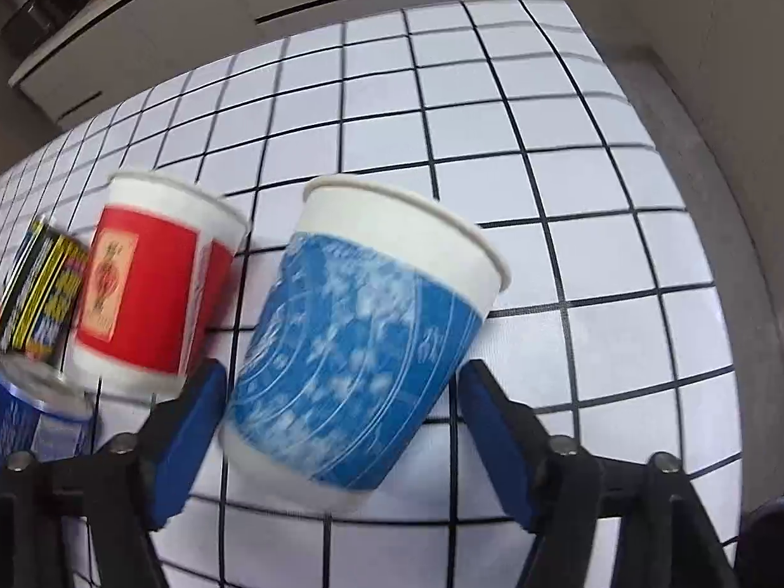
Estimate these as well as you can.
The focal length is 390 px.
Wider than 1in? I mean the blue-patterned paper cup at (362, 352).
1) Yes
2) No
1)
